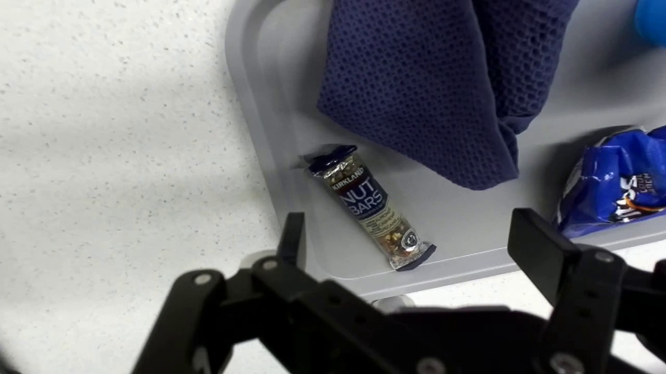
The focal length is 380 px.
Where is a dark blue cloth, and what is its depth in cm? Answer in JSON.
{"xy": [416, 94], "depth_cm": 25.0}
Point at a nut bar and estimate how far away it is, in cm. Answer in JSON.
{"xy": [371, 208], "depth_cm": 32.6}
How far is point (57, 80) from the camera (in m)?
0.275
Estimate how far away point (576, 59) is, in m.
0.299
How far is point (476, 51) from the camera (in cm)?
21.2
